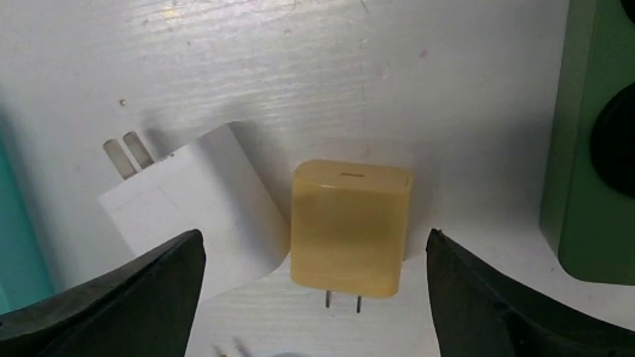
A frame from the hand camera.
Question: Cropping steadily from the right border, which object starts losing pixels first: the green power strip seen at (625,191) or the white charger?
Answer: The green power strip.

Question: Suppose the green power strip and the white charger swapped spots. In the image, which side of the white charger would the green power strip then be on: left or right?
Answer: Left.

